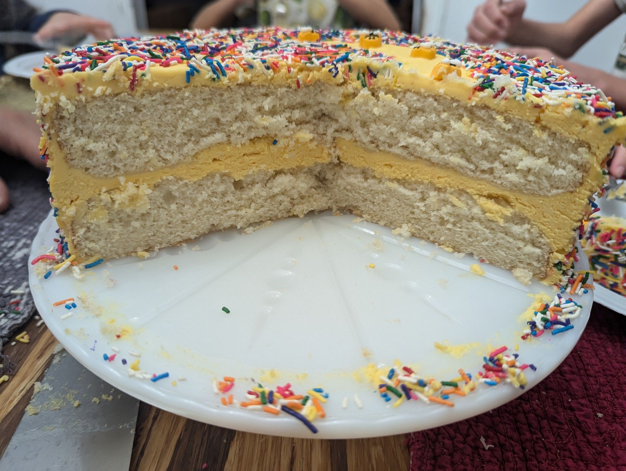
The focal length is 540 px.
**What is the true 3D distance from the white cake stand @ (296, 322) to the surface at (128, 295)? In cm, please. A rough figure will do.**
8 cm

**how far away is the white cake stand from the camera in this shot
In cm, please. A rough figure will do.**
22 cm

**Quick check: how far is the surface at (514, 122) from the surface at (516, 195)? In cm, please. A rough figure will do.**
4 cm

